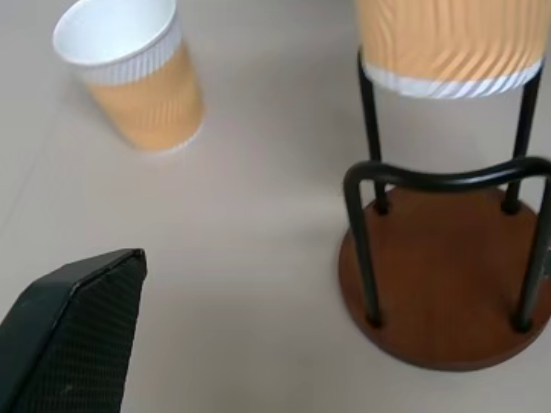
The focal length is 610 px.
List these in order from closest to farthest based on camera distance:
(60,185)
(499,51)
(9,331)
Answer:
1. (9,331)
2. (499,51)
3. (60,185)

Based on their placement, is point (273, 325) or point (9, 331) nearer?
point (9, 331)

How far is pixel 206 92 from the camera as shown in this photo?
16.14 inches

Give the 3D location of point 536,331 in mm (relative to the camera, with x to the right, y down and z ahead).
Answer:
(114, 55, 259)

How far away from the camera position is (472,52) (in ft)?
0.582

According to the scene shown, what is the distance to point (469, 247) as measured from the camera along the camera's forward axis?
0.951 ft

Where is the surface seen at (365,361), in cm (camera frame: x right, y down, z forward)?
(4.2, 7.3, 27.8)

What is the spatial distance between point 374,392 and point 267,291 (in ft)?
0.246

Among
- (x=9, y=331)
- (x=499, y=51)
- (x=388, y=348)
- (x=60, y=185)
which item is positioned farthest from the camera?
(x=60, y=185)

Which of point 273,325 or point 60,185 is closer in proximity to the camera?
point 273,325

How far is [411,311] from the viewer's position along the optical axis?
0.277 metres

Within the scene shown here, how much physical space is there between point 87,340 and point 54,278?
0.011m

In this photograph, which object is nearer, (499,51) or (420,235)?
(499,51)

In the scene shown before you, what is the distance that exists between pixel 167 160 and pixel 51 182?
79mm

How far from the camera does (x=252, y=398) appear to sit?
0.277m

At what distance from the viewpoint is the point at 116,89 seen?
0.335 metres

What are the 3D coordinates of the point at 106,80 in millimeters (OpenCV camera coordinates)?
(-92, -69, 330)

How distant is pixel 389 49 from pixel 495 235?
0.458 feet

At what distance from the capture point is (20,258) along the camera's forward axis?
1.180 ft

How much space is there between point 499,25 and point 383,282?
0.148 metres

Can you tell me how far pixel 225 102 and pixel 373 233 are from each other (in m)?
0.149

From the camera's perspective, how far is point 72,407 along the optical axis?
2.83 inches

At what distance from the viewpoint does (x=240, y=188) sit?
1.164ft
